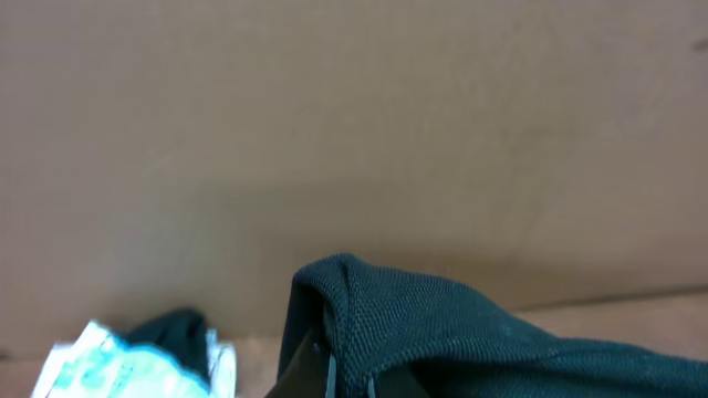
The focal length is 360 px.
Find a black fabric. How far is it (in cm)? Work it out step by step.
Pixel: (175, 332)
Edges: (170, 353), (192, 310)
Size in the image = √((192 − 170)² + (353 − 310)²) = 48 px
Real size ≈ 6.4 cm
Distance = focal length × real size / size in the image = 360 × 6.4 / 48 = 48.0 cm
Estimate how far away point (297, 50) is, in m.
0.29
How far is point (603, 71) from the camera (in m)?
0.35
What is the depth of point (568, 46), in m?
0.32
